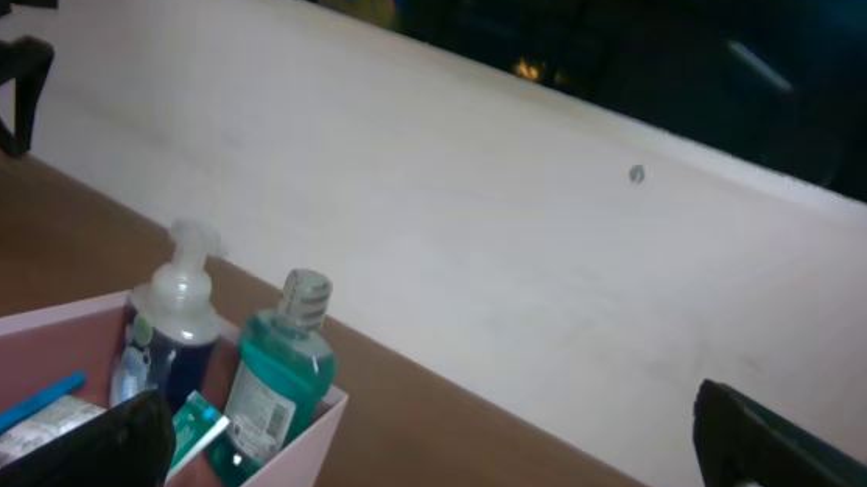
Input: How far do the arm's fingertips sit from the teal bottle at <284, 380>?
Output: About 265 millimeters.
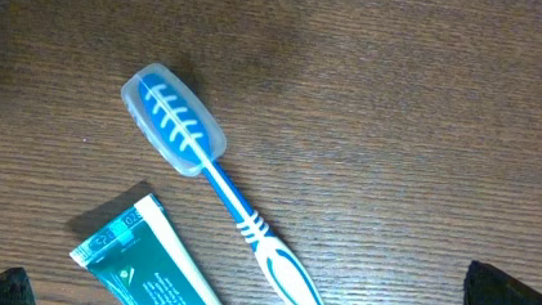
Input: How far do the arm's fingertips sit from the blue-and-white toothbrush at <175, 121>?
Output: About 55 millimeters.
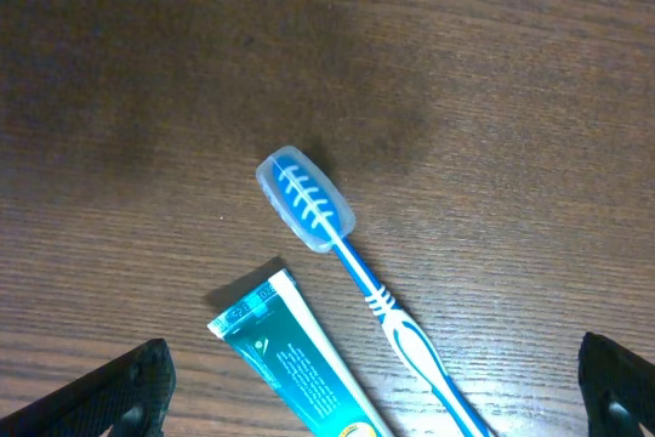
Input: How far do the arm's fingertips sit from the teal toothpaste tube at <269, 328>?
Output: About 61 millimeters.
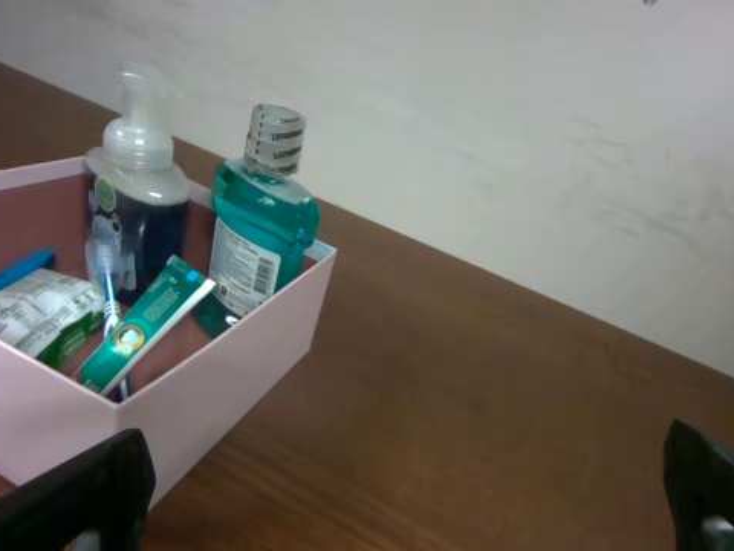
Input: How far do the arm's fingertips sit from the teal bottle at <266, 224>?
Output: About 228 millimeters.
